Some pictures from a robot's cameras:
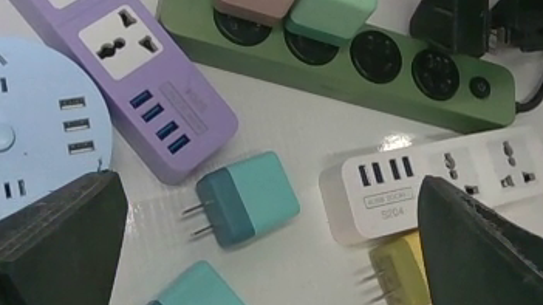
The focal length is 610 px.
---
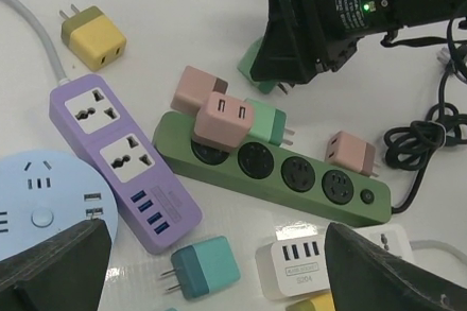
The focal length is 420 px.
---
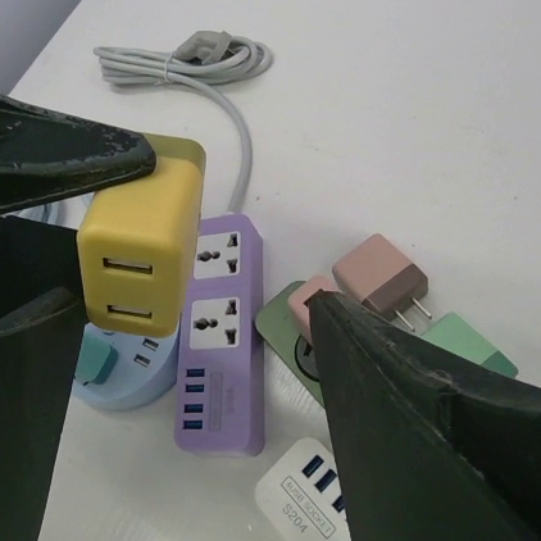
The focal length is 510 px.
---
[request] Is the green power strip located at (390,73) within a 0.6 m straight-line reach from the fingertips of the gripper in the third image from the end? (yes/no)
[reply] yes
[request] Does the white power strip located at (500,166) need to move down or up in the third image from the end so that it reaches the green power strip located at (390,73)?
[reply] up
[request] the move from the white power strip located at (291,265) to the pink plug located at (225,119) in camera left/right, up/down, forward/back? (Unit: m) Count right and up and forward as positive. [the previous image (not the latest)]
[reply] -0.057, 0.122, -0.030
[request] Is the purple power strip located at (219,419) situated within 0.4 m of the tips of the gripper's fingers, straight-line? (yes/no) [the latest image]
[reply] yes
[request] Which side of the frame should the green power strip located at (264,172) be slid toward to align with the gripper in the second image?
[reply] left
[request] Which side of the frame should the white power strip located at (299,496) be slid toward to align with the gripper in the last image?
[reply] left
